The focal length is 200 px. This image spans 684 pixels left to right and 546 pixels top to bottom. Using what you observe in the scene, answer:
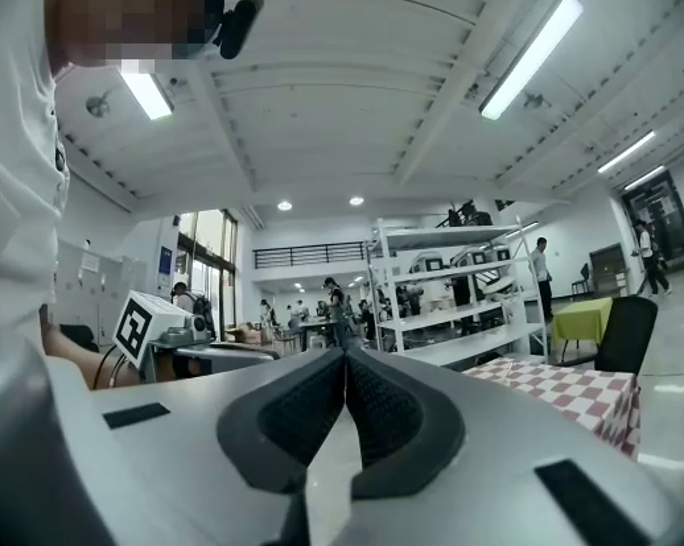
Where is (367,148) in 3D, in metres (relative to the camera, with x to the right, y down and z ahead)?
(0.292, -1.415, 2.007)

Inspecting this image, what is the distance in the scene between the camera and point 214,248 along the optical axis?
17.279 feet

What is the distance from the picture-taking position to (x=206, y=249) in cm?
479.9

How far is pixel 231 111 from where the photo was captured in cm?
128.5

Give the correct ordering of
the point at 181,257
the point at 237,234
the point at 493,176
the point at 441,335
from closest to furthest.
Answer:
the point at 493,176 < the point at 181,257 < the point at 441,335 < the point at 237,234

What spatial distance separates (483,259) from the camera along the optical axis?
80.06 inches

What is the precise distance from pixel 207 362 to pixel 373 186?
2696 mm

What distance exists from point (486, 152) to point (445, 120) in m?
1.269

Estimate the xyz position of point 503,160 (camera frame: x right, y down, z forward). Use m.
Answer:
(2.439, -1.640, 2.212)

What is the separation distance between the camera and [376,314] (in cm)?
219.6

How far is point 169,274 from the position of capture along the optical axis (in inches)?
117.16

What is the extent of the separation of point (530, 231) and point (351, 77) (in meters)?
6.367

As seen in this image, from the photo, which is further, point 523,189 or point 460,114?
point 523,189

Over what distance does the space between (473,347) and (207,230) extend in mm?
6284

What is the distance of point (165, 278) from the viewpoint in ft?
9.415

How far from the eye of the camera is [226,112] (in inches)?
50.04

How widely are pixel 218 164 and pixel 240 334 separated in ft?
17.566

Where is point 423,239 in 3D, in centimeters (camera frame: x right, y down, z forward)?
(88.7, -35.8, 206.6)

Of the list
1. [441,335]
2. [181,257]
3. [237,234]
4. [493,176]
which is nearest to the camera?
[493,176]

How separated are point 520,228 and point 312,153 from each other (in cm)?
277.9

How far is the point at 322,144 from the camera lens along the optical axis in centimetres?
188.5

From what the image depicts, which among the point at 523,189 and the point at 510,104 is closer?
the point at 510,104

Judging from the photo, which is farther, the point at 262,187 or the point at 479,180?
the point at 479,180
